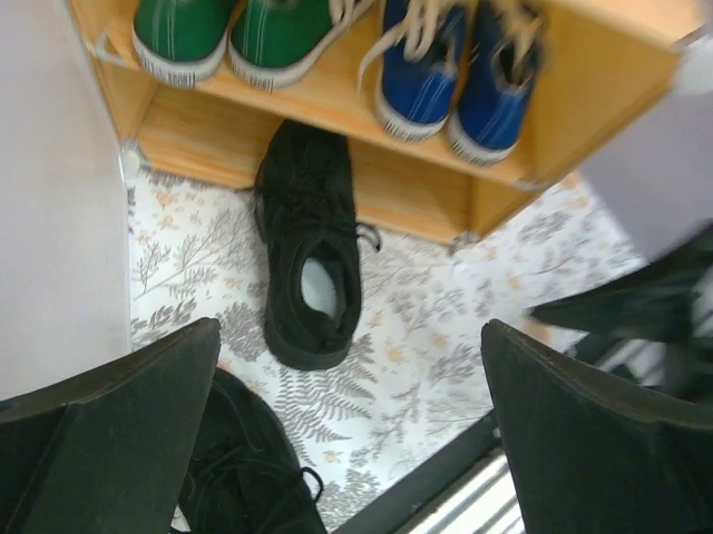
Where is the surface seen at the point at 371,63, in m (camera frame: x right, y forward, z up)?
(0.011, 0.406, 0.197)

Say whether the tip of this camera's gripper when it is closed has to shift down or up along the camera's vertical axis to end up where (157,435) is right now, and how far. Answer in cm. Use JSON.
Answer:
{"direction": "down", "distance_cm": 2.0}

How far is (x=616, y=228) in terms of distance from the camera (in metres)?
0.64

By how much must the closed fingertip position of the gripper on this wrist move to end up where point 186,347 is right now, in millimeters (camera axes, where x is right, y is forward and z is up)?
(-44, -29, -2)

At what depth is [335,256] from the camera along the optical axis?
1.331ft

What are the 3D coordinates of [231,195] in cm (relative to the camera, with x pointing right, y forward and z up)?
(-14.6, 49.2, 8.9)

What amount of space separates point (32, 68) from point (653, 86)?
374 millimetres

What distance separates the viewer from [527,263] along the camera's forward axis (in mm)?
573

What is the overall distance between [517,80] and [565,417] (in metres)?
0.33

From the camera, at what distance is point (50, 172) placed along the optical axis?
24.6cm

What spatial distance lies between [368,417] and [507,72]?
0.34 meters

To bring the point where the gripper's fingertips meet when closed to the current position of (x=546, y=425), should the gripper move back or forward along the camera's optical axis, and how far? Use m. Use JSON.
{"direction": "back", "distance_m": 0.051}

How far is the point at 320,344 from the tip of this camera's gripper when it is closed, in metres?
0.23

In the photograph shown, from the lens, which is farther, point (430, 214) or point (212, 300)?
point (430, 214)

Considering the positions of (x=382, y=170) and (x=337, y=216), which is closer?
(x=337, y=216)

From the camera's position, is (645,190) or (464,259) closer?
(464,259)

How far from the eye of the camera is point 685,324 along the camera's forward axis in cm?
22.6

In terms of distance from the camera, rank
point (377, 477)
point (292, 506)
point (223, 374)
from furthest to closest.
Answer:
point (377, 477) > point (223, 374) > point (292, 506)

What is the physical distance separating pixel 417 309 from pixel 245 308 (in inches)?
7.59

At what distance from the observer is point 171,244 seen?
1.490 ft

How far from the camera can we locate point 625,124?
1.026 ft

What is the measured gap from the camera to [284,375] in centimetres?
43.9

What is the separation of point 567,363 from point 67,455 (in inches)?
4.03

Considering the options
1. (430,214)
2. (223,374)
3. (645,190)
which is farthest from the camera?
(645,190)

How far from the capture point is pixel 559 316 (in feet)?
0.90

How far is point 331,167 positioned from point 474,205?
0.660 ft

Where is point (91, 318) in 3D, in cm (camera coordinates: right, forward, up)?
(-19.2, 30.7, -3.3)
